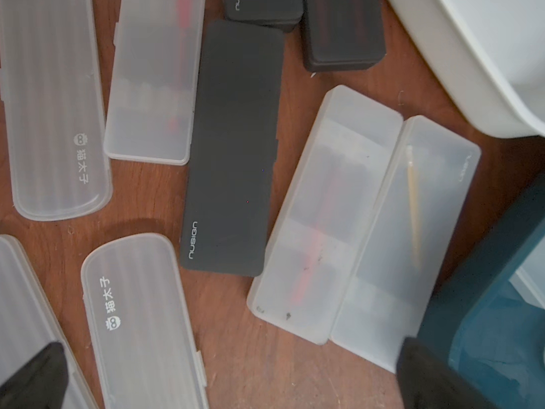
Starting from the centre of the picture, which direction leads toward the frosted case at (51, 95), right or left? left
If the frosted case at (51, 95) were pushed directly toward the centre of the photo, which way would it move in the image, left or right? right
